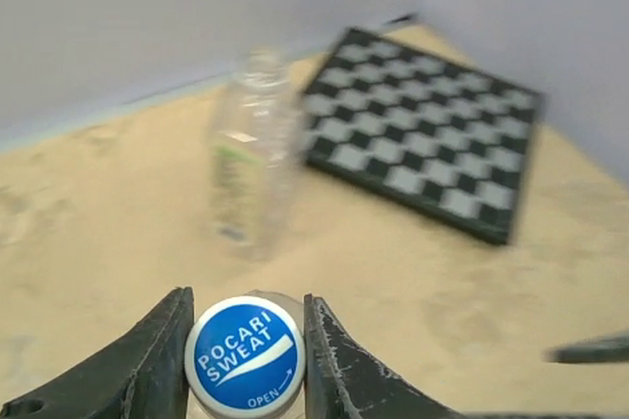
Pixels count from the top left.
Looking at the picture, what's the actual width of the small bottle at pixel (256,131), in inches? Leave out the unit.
3.1

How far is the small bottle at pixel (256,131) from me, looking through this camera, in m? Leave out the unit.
0.433

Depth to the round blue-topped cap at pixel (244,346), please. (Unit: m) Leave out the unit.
0.120

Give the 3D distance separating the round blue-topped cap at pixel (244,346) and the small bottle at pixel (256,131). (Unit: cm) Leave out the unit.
32.8

